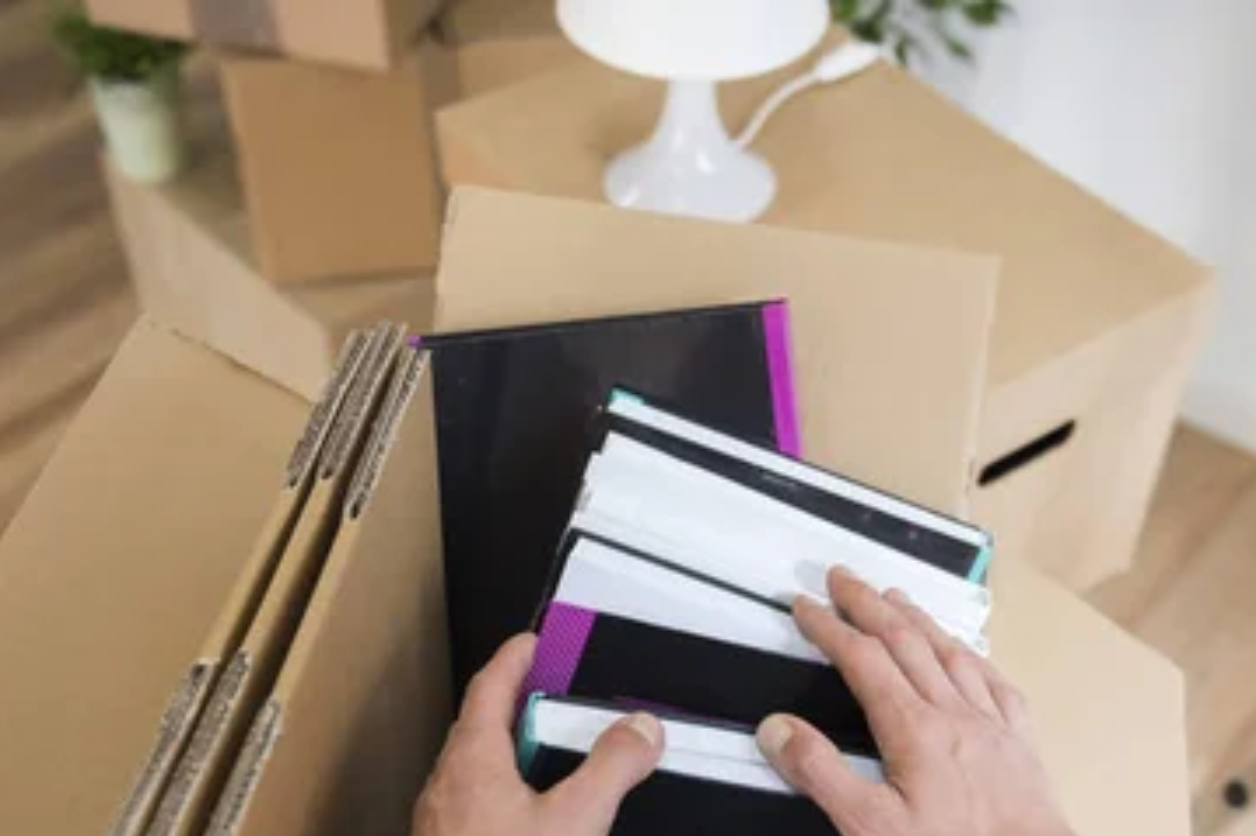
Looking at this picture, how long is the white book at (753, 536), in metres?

approx. 0.2 m

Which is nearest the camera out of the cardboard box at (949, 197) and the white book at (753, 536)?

the white book

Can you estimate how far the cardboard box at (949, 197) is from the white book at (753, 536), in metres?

approx. 0.6 m

